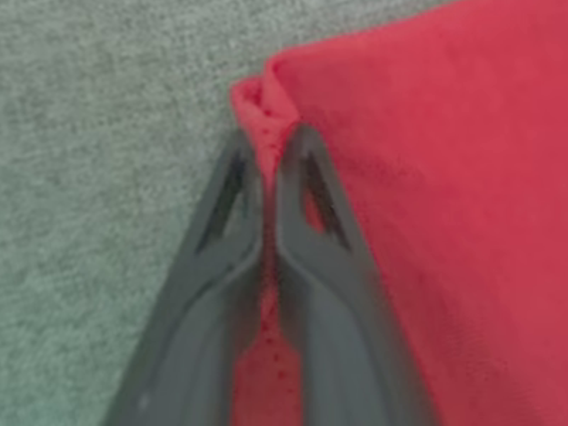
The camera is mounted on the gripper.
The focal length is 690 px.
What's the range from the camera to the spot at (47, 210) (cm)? Its depth is about 10.1 centimetres.
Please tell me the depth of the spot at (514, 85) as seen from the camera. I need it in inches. 4.3 inches, roughly.
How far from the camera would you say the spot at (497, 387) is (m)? Maybe 0.109 metres.
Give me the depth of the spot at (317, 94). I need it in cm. Roughly 10.5 centimetres from the viewpoint.
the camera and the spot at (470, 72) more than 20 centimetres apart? no
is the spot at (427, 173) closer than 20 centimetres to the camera yes
